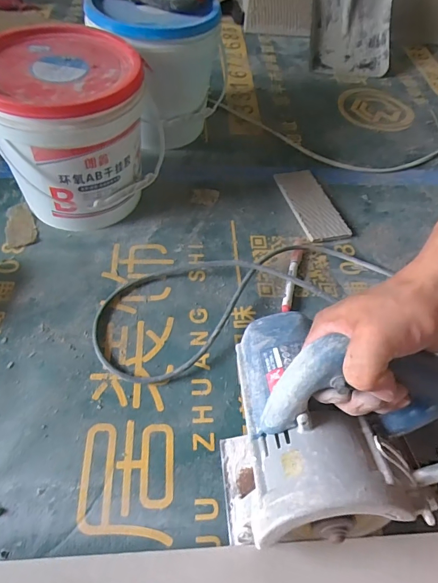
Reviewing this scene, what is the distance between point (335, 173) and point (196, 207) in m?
0.272

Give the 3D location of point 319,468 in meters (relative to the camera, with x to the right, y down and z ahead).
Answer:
(0.073, 0.128, 0.292)

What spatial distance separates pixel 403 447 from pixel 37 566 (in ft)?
1.038

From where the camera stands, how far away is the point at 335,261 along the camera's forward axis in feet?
1.956

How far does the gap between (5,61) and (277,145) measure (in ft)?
1.537

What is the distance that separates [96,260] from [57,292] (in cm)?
7.1

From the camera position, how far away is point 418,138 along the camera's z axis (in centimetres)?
80.3

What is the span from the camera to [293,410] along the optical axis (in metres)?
0.301

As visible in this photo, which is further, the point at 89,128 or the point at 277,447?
the point at 89,128

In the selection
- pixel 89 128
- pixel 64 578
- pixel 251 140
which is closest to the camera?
pixel 64 578

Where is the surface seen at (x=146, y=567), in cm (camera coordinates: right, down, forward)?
(-5.8, 22.2, 31.8)

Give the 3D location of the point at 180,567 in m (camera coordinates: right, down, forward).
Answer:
(-0.031, 0.222, 0.321)

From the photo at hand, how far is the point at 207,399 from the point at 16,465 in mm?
208

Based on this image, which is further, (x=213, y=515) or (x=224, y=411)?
(x=224, y=411)

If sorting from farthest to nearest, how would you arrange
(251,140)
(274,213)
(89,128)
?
(251,140), (274,213), (89,128)

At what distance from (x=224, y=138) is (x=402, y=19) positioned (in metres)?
0.621

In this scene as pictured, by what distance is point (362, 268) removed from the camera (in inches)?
23.24

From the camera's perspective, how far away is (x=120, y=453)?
41.5 cm

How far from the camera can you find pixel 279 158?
2.365 feet

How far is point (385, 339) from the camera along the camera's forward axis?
0.251m

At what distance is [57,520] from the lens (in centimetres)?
37.6

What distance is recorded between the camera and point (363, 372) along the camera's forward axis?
25.4 centimetres

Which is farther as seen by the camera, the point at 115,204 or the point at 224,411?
the point at 115,204
